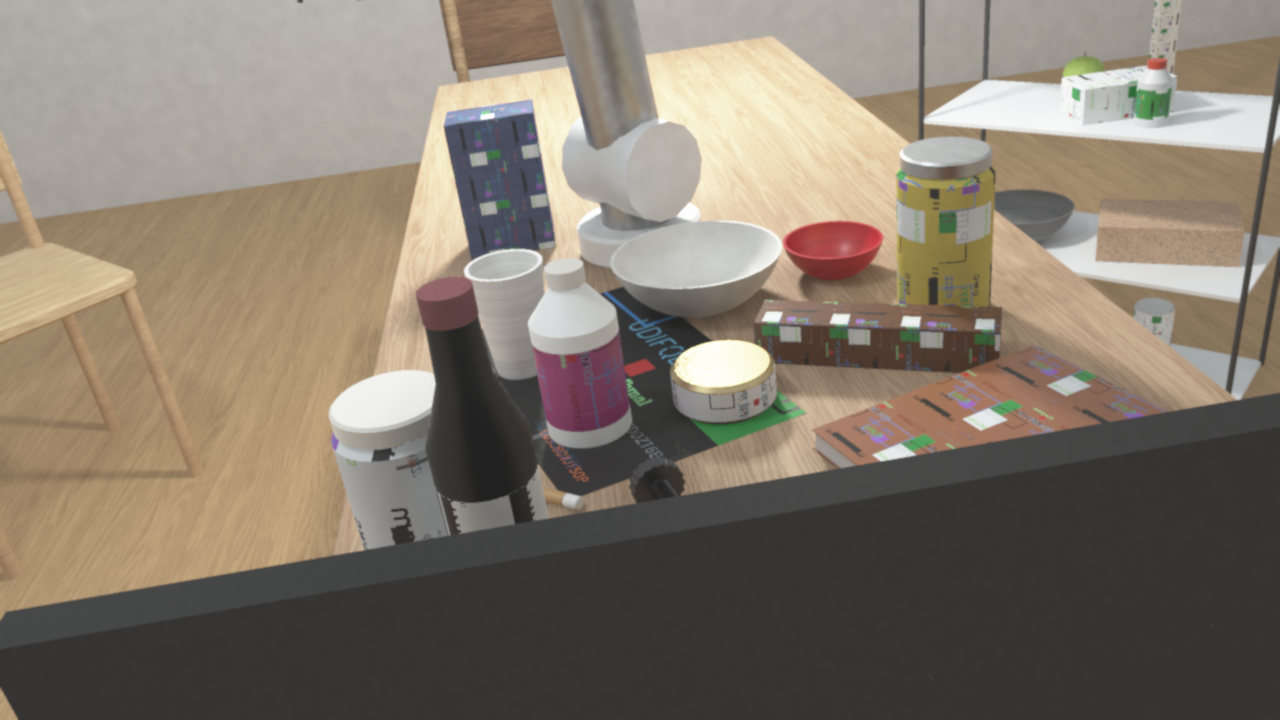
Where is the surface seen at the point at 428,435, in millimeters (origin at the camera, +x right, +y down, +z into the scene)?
(-117, 42, 580)

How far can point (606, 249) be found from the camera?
3.691 feet

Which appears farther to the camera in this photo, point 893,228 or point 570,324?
point 893,228

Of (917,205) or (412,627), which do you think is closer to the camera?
(412,627)

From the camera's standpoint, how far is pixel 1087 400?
767 millimetres

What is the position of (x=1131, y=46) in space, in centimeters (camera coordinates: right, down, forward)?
(196.2, -125.1, 417.6)

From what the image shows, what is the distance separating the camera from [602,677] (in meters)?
0.380

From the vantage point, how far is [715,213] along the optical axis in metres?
1.251

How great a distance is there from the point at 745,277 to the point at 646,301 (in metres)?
0.098

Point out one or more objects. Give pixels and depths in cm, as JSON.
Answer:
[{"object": "can", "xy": [723, 382], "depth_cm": 82.0}, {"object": "box", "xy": [500, 177], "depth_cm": 117.1}]

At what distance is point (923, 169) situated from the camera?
2.855 feet

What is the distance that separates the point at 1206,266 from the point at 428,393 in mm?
1725

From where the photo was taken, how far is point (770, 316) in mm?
902

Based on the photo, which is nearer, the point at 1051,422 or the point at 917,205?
the point at 1051,422

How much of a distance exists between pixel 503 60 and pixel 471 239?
1.314 metres

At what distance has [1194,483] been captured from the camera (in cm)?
37.2

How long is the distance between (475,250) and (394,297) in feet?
0.382

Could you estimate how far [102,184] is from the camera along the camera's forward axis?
4.034m
